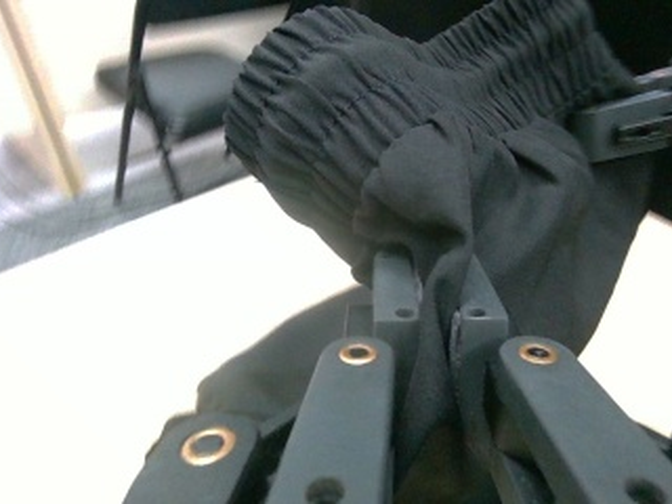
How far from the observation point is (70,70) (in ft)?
4.222

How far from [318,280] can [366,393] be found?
0.324 m

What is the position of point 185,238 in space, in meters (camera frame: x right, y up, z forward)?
(-0.132, 0.012, 0.417)

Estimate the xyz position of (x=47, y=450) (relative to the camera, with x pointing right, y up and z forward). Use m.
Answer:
(-0.163, -0.113, 0.273)

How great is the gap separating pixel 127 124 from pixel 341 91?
3.995 ft

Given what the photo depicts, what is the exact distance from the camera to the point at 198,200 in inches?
18.19

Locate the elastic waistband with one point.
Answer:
[427, 72]

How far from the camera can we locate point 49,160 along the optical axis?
137.5cm

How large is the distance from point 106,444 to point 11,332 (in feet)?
0.395

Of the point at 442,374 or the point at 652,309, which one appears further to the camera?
the point at 652,309

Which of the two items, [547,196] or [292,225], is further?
[292,225]

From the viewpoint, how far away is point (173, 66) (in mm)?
1247

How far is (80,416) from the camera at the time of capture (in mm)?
289

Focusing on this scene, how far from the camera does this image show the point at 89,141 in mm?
1425

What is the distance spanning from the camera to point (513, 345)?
71 mm

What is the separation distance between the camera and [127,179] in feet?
4.960

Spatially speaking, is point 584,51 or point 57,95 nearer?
point 584,51

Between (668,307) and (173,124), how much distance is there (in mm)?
1042
